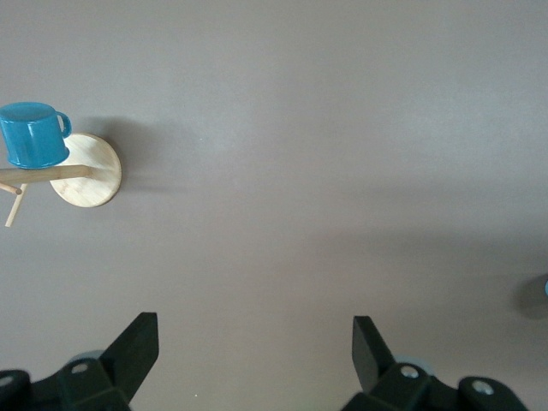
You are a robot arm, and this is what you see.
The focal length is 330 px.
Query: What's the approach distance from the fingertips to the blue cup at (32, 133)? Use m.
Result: 0.282 m.
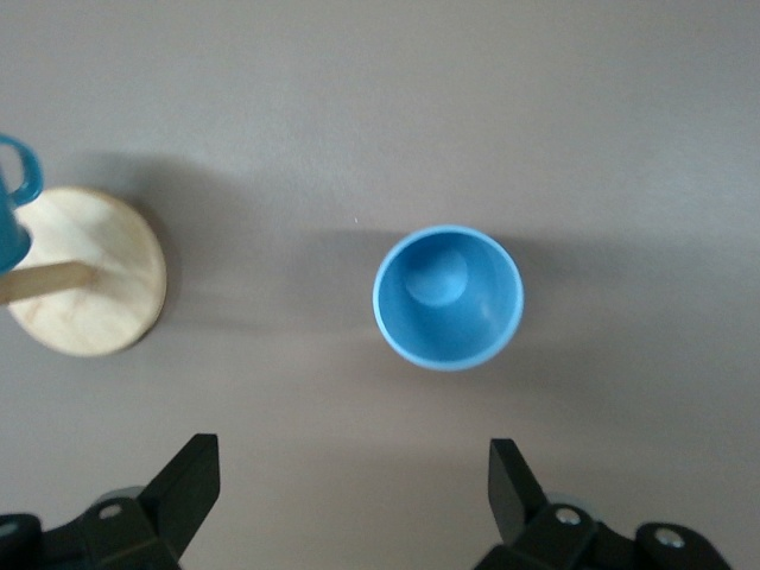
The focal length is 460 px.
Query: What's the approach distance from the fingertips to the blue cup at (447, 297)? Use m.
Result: 0.190 m.
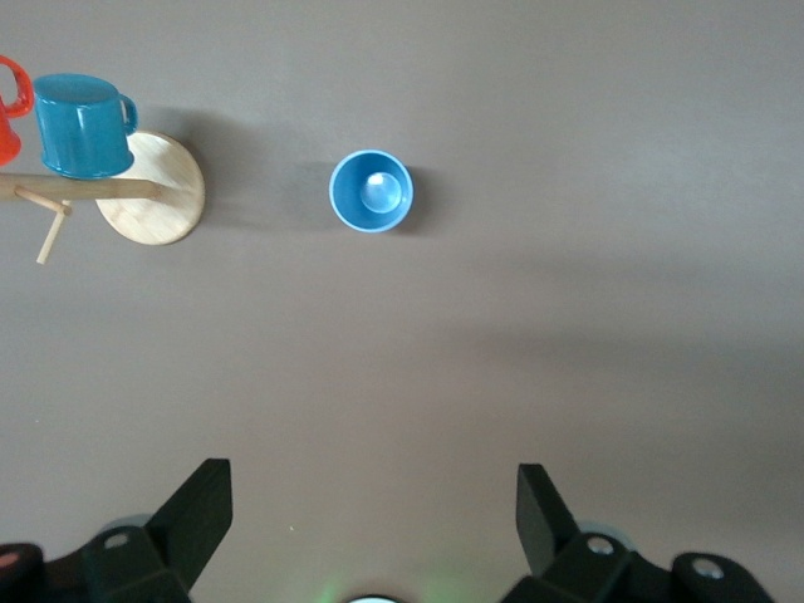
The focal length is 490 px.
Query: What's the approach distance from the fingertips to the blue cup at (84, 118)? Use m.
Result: 0.269 m.
